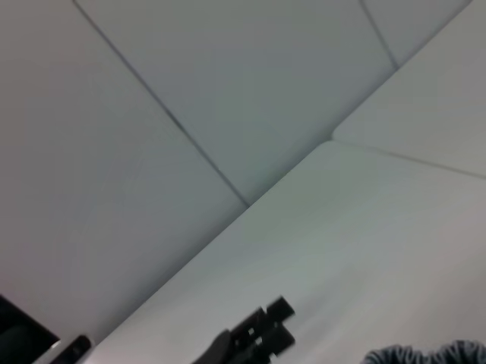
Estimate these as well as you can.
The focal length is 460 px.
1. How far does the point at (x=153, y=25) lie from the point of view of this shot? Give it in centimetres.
~69.9 cm
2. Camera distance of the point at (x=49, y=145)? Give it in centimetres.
~68.7 cm
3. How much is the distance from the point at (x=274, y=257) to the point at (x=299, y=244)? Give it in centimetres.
~4.2 cm
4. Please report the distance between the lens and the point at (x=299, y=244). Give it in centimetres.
~65.4 cm
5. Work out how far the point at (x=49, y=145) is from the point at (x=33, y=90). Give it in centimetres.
~8.1 cm
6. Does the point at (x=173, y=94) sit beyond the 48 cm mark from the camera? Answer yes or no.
yes
